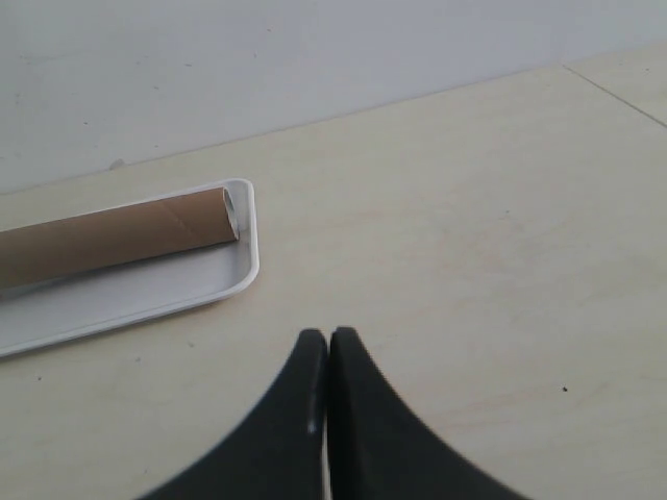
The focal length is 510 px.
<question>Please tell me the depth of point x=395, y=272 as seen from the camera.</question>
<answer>418mm</answer>
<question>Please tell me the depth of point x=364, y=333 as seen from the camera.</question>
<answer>369mm</answer>
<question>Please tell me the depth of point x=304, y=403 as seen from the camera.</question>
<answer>83mm</answer>
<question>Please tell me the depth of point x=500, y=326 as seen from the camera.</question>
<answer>351mm</answer>
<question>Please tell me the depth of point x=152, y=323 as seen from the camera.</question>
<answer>423mm</answer>
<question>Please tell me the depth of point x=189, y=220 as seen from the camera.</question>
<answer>454mm</answer>
